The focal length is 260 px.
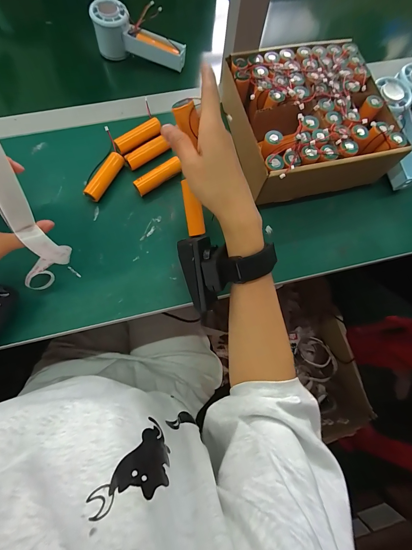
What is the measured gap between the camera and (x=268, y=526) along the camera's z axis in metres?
0.15

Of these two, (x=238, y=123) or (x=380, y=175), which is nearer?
(x=380, y=175)

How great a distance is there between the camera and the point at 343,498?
227 millimetres

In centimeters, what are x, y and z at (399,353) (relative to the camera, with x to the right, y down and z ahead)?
(44.5, 17.7, 63.6)

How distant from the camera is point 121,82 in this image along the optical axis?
0.44 m

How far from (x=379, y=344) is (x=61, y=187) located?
78.5cm

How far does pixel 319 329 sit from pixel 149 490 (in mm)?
742

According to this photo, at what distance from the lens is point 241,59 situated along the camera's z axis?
0.33m

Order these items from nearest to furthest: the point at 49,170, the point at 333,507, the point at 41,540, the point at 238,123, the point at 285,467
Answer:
1. the point at 41,540
2. the point at 285,467
3. the point at 333,507
4. the point at 49,170
5. the point at 238,123

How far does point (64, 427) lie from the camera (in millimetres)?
215

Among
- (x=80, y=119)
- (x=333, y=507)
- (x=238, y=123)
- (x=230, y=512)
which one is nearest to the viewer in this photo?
(x=230, y=512)

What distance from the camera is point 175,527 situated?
0.17 m

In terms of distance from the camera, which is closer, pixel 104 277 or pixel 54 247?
pixel 54 247

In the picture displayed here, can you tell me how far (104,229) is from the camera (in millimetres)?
340

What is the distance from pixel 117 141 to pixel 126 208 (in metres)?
0.10

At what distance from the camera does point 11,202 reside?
0.710 feet

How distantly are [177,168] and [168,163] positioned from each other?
0.01 m

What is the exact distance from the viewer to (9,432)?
0.20 meters

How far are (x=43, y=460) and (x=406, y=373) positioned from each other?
121.7 centimetres

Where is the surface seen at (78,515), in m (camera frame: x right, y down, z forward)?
(-0.076, 0.142, 0.164)

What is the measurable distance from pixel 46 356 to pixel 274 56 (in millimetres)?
594

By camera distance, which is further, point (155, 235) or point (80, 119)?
point (80, 119)

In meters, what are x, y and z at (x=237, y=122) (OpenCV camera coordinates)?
(0.056, -0.279, 0.452)
